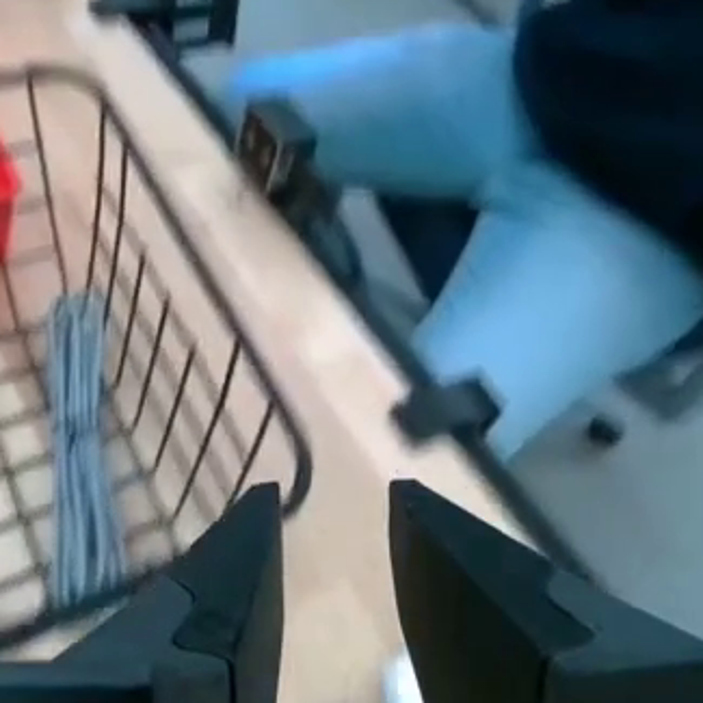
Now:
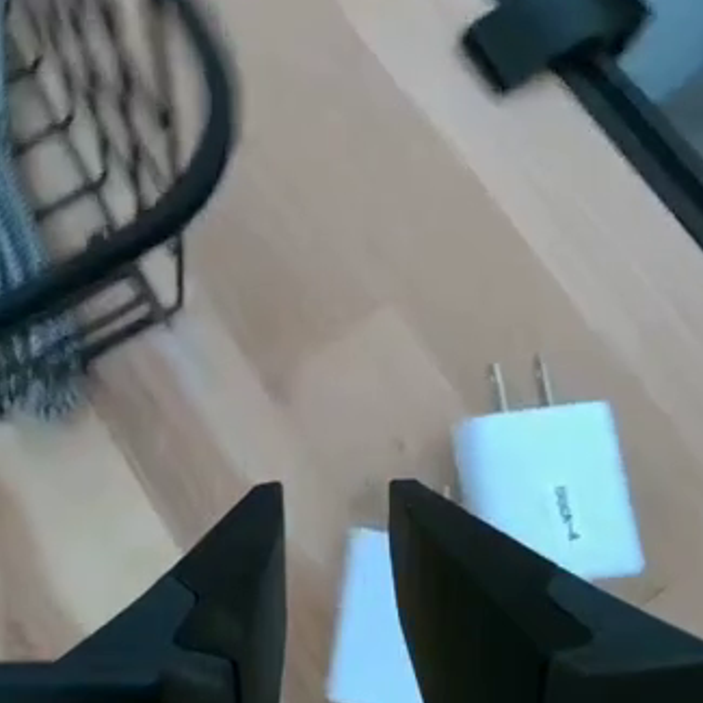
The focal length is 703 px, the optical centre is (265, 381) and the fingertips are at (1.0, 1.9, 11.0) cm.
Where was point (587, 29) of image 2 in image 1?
[466, 416]
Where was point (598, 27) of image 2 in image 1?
[472, 416]
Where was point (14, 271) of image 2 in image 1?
[95, 523]
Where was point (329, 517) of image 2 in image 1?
out of view
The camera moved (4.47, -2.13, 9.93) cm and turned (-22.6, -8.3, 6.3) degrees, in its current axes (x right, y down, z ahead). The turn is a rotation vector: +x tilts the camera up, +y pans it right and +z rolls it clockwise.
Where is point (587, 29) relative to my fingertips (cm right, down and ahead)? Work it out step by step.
In image 1: (466, 416)
Lens distortion: too large to triangulate
Depth ~ 22.1 cm
Right of the camera ~ 10.3 cm
Down from the camera ~ -11.2 cm
Offset = (right, down, depth) - fingertips = (10.3, -11.2, 22.1) - (1.0, 1.9, 11.0) = (9.3, -13.1, 11.1) cm
Is that point where the fingertips would close? no
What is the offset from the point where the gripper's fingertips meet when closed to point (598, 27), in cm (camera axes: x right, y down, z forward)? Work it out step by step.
In image 1: (472, 416)
Lens distortion: small
With the camera's turn undone = (472, 416) rotated by (22.6, 8.3, -6.3) degrees = (595, 89)
Disparity in y = 89 - 27 = 62 px
Pixels from centre = 89 - 381 = -292 px
Depth = (focal length * move down - pixels from centre * move ahead) / disparity = (703 * (-2.13) - (-292) * 9.93) / 62 = (-1497.39 - (-2899.56)) / 62 = 1402.17 / 62 = 22.6 cm
Right of the camera ~ 10.8 cm
Down from the camera ~ -11.5 cm
Offset = (right, down, depth) - fingertips = (10.8, -11.5, 22.6) - (1.0, 1.9, 11.0) = (9.8, -13.4, 11.6) cm
Is that point where the fingertips would close? no
